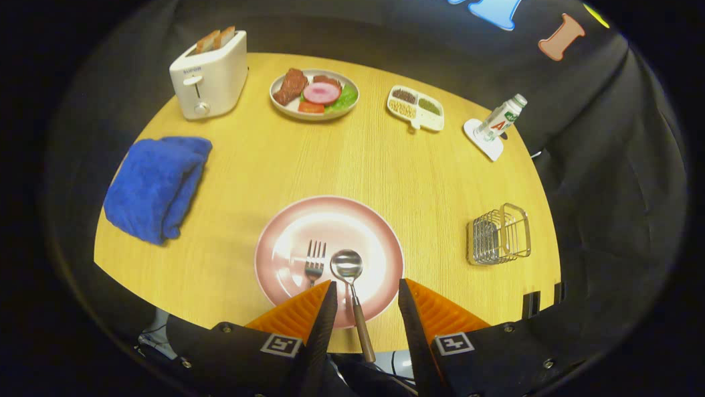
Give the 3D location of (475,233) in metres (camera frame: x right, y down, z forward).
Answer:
(0.225, 0.076, 0.345)

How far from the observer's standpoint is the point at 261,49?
50.6 cm

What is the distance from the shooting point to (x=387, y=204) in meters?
0.35

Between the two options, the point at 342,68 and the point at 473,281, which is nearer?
the point at 473,281

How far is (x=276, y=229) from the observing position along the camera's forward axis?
0.909ft

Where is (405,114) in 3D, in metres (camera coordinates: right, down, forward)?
(0.119, -0.224, 0.457)

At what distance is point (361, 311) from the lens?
229mm

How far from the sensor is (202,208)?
10.79 inches

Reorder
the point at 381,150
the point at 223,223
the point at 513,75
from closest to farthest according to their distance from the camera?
the point at 223,223 → the point at 381,150 → the point at 513,75

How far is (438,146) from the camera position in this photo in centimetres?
46.0

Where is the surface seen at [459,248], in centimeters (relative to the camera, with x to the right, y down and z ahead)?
(19.1, 10.6, 34.5)

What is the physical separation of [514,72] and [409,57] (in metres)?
0.40

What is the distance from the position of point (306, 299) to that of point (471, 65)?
819 mm

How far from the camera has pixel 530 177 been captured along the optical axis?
53.8 centimetres

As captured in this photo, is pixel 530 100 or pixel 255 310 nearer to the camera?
pixel 255 310

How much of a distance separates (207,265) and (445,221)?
40.0cm

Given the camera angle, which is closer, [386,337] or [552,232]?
[386,337]

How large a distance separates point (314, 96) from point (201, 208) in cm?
32.1

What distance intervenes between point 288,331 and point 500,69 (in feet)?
2.93

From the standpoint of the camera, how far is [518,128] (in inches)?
27.26

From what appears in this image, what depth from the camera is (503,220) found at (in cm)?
28.6

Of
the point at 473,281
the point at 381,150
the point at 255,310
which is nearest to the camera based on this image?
the point at 255,310

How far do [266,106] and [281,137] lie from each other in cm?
11.4
